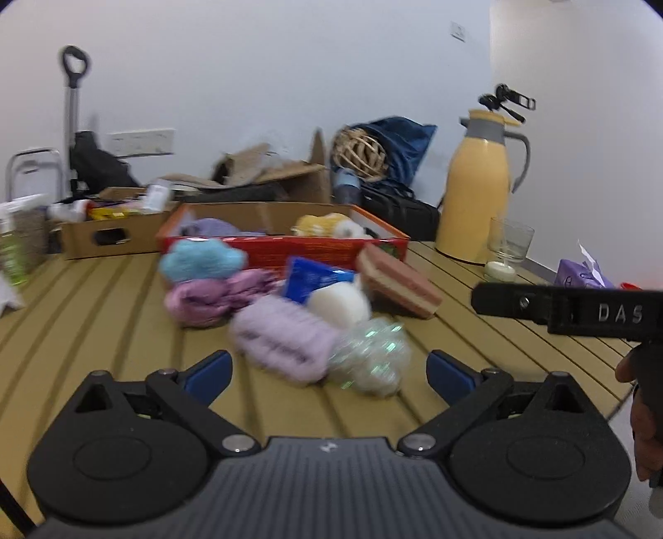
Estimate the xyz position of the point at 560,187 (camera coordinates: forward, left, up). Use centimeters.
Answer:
(151.7, -147.1, 57.4)

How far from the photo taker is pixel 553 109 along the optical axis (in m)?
1.377

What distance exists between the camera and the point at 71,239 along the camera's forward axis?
401mm

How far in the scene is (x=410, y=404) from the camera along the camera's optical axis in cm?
23.0

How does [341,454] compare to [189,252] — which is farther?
[189,252]

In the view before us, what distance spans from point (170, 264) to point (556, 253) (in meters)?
2.177

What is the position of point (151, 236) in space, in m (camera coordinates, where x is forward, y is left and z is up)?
(0.464, 0.305, 0.070)

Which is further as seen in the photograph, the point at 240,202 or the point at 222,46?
the point at 222,46

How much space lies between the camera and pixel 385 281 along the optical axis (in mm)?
333

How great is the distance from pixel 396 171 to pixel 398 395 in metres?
0.901

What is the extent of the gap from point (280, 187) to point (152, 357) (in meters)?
0.573

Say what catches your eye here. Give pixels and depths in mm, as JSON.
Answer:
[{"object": "yellow thermos jug", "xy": [477, 195], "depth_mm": 528}, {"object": "slatted tabletop", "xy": [104, 290], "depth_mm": 337}]

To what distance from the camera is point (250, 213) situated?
561 millimetres

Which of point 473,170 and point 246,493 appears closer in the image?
point 246,493

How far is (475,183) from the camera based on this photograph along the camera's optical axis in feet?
1.714

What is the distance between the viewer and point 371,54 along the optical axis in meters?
0.992

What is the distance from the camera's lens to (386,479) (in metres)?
0.049

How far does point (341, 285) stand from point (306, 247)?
99 mm
